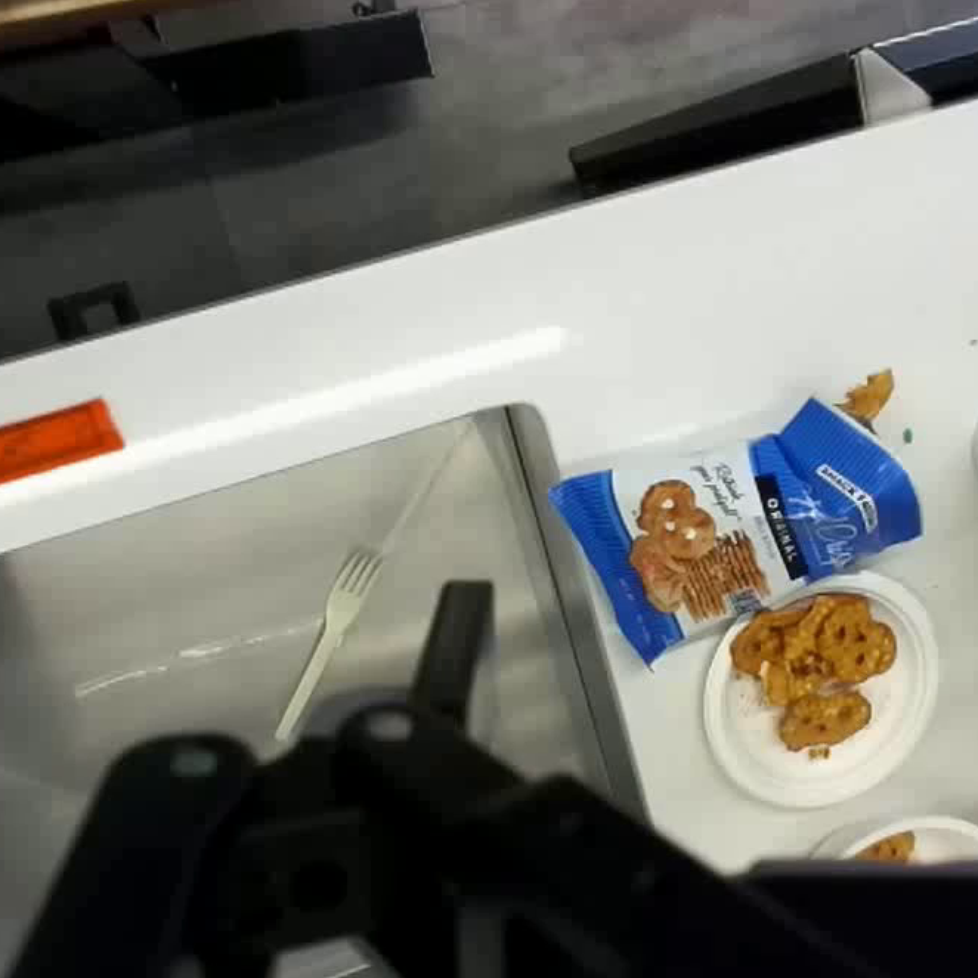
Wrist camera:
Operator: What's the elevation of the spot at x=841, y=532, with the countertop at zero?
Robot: It's 71 millimetres up.
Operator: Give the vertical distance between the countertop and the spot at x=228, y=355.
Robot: It's 0 millimetres up.
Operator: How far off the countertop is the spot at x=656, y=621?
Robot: It's 27 millimetres up.
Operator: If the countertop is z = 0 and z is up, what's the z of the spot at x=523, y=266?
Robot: It's 0 millimetres up.
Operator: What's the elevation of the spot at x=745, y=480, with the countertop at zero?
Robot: It's 54 millimetres up.
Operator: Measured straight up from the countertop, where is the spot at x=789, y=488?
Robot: Its height is 62 millimetres.
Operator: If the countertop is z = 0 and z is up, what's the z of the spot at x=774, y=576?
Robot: Its height is 55 millimetres.
